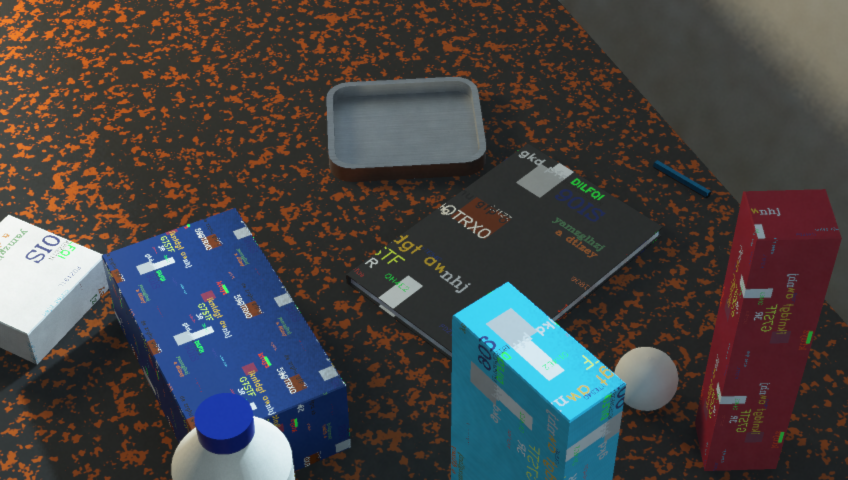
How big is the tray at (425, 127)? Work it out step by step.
Real size ≈ 11.6 cm
Opposite edges: (328, 133), (482, 125)
Size in pixels = sqrt((482 - 328)^2 + (133 - 125)^2) = 154 px
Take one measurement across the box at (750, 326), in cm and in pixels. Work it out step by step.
Real size ≈ 5.6 cm
Opposite edges: (716, 319), (812, 339)
Size in pixels = sqrt((812 - 716)^2 + (339 - 319)^2) = 98 px
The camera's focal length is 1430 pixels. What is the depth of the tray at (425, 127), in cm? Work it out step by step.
Depth = focal length * real size / size in pixels = 1430 * 11.6 / 154 = 107.7 cm
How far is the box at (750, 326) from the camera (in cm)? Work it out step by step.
Depth = focal length * real size / size in pixels = 1430 * 5.6 / 98 = 81.7 cm
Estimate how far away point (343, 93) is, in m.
1.111
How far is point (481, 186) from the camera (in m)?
1.033
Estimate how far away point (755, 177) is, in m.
1.461
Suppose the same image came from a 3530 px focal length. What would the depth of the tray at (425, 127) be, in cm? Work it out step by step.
Depth = focal length * real size / size in pixels = 3530 * 11.6 / 154 = 265.9 cm
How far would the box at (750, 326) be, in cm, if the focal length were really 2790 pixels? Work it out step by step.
Depth = focal length * real size / size in pixels = 2790 * 5.6 / 98 = 159.4 cm
